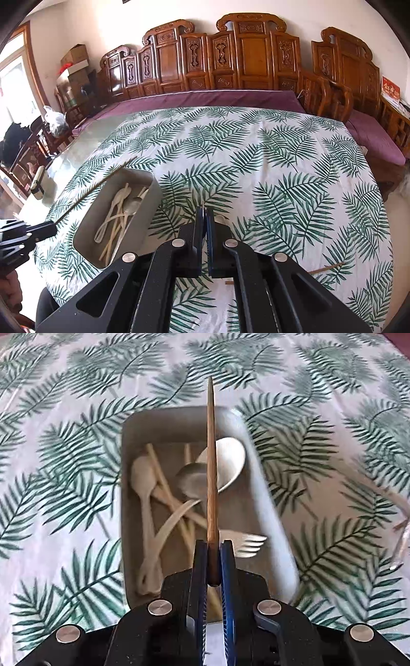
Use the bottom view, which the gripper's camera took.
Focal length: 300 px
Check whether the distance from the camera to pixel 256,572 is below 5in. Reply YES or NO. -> NO
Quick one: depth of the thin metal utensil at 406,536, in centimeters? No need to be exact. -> That's 29cm.
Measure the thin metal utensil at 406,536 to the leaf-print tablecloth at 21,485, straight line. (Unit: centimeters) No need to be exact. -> Around 44cm.
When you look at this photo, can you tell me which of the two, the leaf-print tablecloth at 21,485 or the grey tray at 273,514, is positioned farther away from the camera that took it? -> The leaf-print tablecloth is further.
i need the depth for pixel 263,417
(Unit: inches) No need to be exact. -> That's 15in.
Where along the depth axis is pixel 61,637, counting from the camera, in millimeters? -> Pixel 61,637 sits about 68mm away.
